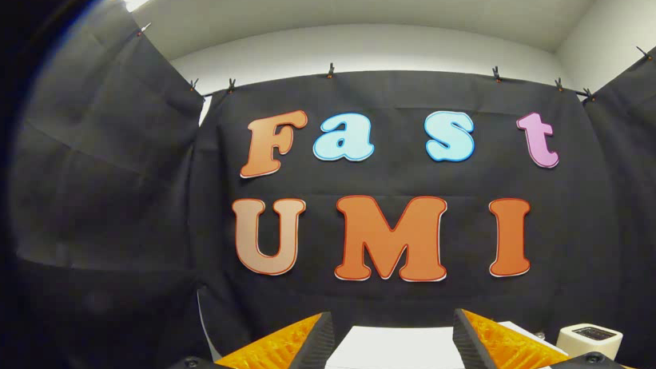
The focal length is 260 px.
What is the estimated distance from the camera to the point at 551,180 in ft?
2.202

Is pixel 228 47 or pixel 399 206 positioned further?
pixel 228 47

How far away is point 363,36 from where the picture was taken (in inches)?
78.75

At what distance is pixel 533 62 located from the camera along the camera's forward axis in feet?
5.337

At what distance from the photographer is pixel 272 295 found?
81.8 centimetres

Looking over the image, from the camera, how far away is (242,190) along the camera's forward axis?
966 millimetres

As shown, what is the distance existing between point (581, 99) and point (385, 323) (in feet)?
5.334

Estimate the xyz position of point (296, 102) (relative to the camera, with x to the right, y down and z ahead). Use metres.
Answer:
(-0.160, -0.420, 1.112)

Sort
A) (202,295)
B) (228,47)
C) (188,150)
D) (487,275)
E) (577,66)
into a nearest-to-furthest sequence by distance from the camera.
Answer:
1. (487,275)
2. (202,295)
3. (188,150)
4. (577,66)
5. (228,47)

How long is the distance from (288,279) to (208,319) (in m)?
0.484

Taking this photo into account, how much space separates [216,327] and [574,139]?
1.805 m

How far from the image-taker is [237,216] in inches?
36.47

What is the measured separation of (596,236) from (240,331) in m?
1.479

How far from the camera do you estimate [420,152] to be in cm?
84.6

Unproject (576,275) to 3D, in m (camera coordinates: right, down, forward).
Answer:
(0.811, 0.341, 0.495)

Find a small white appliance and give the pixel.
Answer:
(587, 339)

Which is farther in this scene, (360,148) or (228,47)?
(228,47)

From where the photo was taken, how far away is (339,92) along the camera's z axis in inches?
42.71
